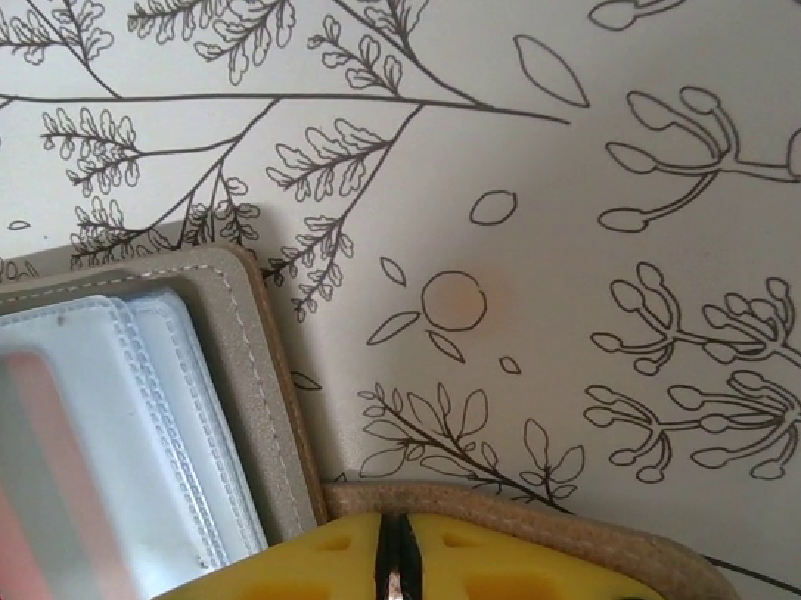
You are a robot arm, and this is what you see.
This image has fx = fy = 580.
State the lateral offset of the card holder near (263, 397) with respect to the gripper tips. Around 20 mm left.
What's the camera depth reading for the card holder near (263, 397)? The depth is 87 mm.
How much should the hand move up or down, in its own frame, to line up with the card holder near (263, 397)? Approximately 24 mm up.
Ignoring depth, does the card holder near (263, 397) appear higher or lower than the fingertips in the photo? The card holder near (263, 397) is higher in the photo.
